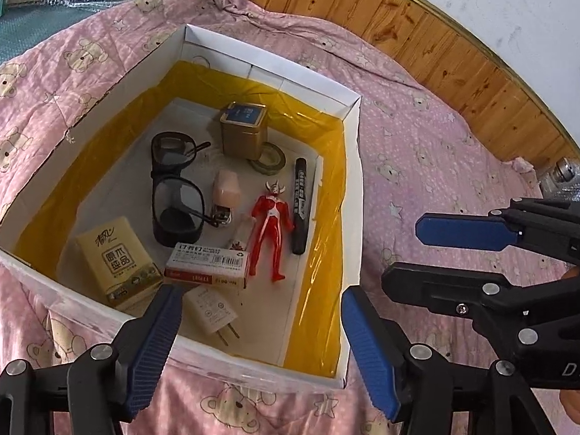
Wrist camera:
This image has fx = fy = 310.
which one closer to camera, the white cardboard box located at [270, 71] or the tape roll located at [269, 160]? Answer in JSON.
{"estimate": "white cardboard box"}
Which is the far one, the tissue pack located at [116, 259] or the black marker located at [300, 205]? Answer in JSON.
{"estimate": "black marker"}
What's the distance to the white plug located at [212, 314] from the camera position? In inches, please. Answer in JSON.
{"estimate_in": 9.9}
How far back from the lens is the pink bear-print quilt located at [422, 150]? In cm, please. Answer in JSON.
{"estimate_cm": 54.9}
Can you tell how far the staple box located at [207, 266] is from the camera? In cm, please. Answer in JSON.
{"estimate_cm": 25.8}
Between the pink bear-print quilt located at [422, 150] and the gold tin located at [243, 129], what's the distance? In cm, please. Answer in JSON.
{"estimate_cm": 39.9}
